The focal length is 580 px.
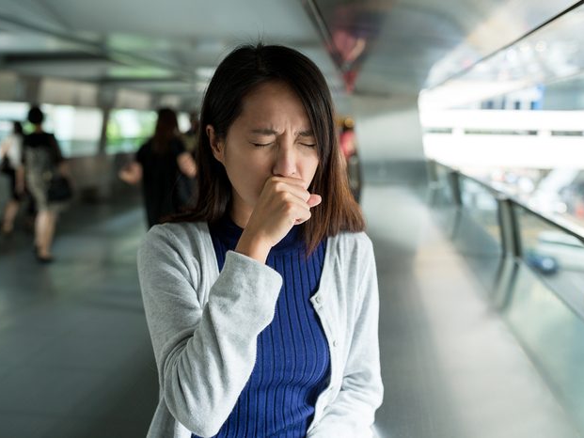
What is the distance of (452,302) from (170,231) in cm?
481

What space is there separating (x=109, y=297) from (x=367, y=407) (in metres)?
5.51

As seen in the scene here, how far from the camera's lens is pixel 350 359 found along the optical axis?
1.70m

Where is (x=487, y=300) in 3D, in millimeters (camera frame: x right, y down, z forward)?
(2027, 843, 5996)

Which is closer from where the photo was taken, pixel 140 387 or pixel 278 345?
pixel 278 345

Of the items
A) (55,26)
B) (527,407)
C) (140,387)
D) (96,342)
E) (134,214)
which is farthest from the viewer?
(134,214)

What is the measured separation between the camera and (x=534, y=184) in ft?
88.1

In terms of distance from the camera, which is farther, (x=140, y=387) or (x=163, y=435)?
(x=140, y=387)

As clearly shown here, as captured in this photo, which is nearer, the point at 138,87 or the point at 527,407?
the point at 527,407

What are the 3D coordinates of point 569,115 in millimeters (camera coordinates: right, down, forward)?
(7949, -2977, 16548)

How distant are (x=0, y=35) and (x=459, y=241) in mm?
8082

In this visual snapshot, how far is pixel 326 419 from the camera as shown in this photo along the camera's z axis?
1.59 meters

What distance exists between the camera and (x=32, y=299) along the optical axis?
6.59m

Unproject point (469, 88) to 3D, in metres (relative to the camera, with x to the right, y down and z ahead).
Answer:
(3.94, -2.89, 12.84)

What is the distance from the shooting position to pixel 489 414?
339 cm

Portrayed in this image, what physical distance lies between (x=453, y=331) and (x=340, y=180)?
366 cm

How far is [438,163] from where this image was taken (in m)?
18.0

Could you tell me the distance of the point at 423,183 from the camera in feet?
70.1

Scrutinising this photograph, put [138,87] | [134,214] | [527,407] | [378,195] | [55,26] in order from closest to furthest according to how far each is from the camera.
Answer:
[527,407] → [55,26] → [134,214] → [378,195] → [138,87]

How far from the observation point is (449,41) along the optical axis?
5.75 meters

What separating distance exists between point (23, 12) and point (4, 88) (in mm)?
6468

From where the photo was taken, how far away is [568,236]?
209 inches

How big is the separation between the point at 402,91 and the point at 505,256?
1166 cm
